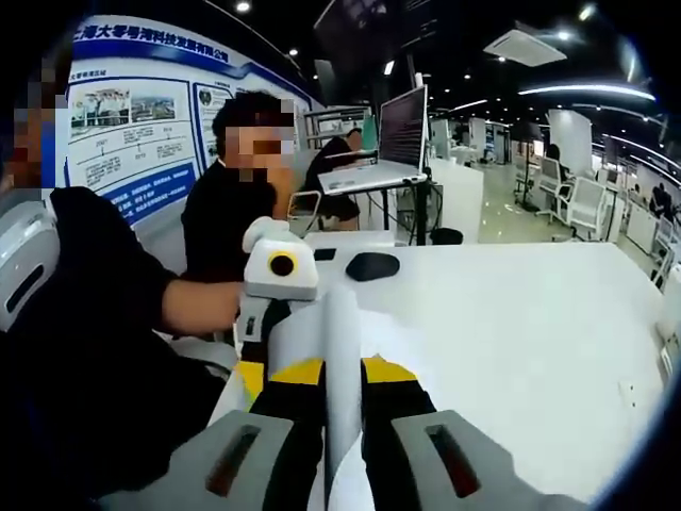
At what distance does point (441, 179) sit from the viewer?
1683 millimetres

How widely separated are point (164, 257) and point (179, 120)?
106.8 centimetres

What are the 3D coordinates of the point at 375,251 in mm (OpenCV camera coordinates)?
(74, -15, 494)

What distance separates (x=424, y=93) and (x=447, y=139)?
3.049 meters

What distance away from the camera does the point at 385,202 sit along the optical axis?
1462mm

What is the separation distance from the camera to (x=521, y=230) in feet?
7.342

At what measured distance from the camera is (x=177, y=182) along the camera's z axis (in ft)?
4.172

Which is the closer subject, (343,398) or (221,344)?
(343,398)

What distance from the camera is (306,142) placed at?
169.83 inches

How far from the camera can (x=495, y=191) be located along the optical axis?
150.47 inches

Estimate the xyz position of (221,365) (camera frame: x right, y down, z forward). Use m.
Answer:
(-0.238, 0.213, 0.363)

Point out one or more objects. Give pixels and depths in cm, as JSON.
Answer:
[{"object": "white table", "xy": [511, 330], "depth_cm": 24.5}, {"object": "laptop", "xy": [388, 144], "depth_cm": 68.5}, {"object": "dark mouse", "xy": [372, 265], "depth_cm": 42.2}]

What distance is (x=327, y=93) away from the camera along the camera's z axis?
1.077m

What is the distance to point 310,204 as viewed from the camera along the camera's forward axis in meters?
1.950

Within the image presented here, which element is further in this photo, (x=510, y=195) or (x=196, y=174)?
(x=510, y=195)

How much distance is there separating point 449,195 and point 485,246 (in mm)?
1451

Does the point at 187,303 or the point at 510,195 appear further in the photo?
the point at 510,195

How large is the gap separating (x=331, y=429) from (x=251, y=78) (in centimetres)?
334.9
